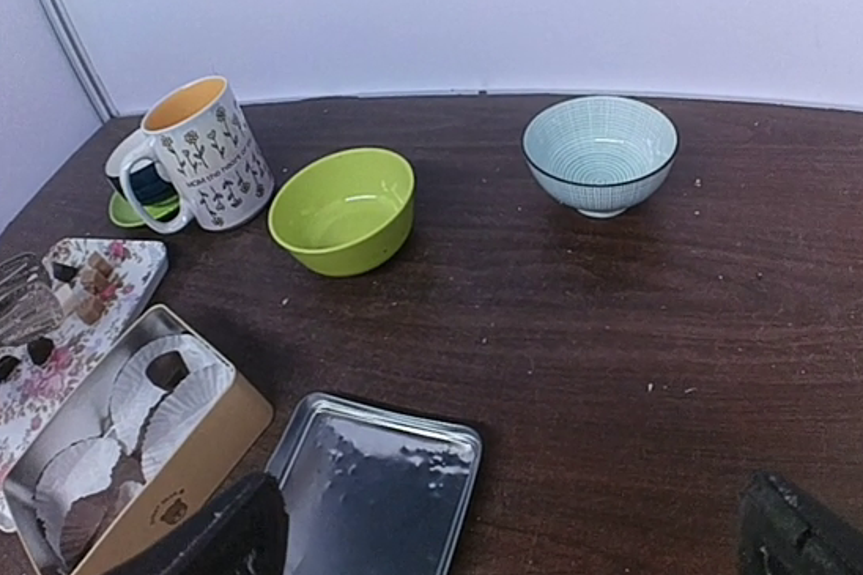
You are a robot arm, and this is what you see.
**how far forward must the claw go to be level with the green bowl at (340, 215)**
32.5 centimetres

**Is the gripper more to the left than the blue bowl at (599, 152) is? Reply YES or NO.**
YES

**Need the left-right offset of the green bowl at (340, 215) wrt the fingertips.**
13.2 centimetres to the left

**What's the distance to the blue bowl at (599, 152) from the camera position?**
41.6 centimetres

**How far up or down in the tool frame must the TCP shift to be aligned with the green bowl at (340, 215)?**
7.5 centimetres down

